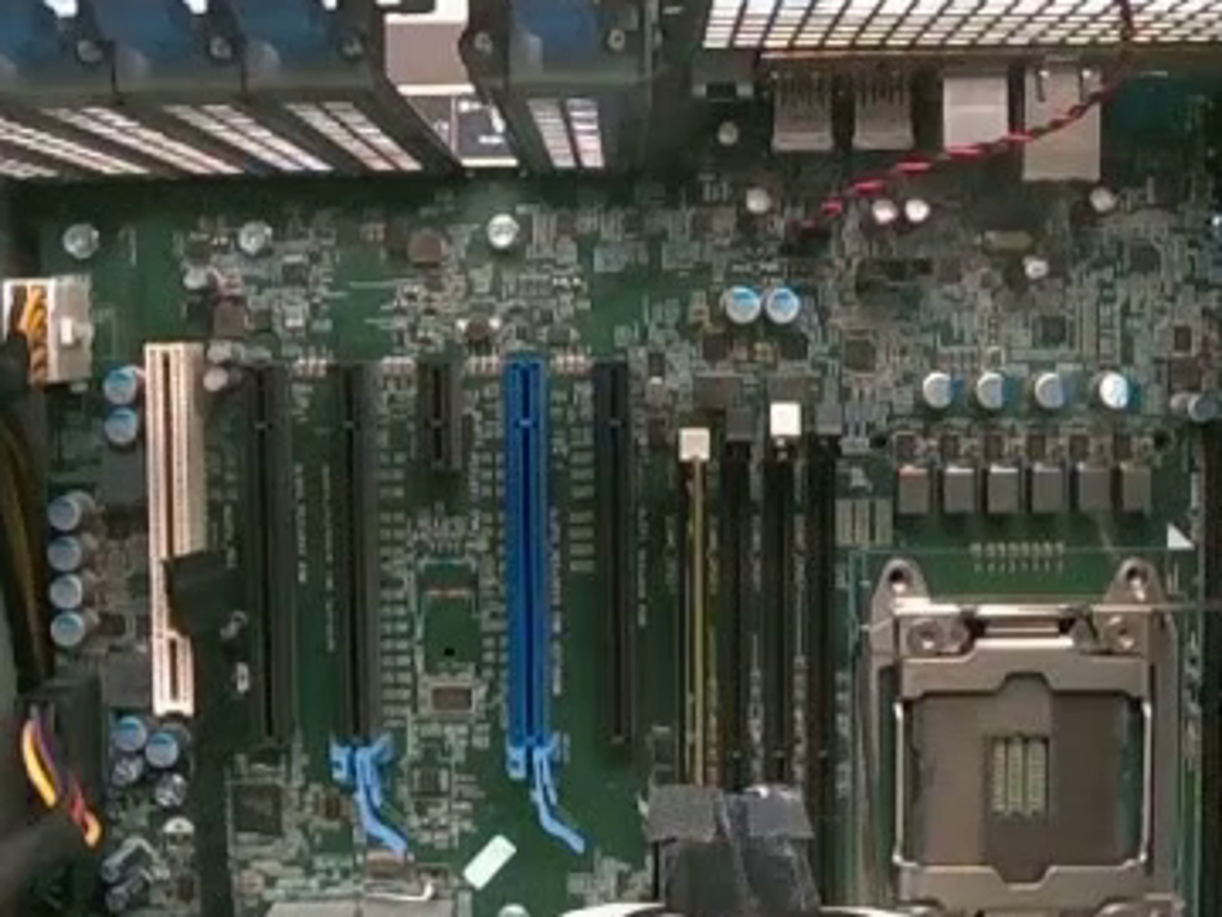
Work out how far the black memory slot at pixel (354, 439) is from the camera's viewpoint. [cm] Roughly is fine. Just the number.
31
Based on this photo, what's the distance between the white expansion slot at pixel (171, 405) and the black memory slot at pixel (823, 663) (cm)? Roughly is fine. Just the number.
16
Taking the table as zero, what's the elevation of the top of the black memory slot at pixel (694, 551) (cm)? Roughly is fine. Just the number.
2
